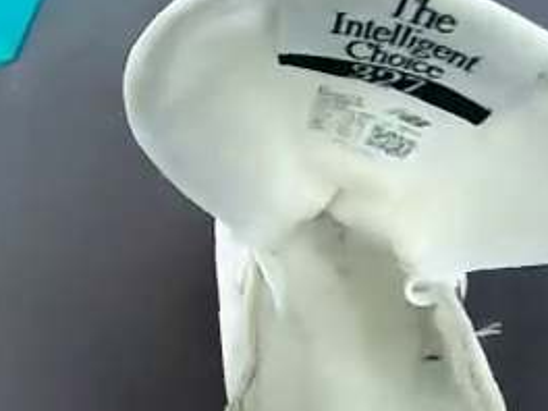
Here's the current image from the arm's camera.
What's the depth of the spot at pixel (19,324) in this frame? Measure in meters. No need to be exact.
0.22 m.

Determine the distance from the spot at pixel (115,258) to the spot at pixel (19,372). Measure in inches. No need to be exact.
4 in.

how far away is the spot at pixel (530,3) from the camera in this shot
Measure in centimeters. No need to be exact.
28 cm.

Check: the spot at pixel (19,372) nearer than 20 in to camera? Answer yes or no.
Yes.

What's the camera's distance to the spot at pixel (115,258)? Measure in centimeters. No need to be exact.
23 cm.

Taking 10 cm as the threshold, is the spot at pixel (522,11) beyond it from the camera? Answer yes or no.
Yes.

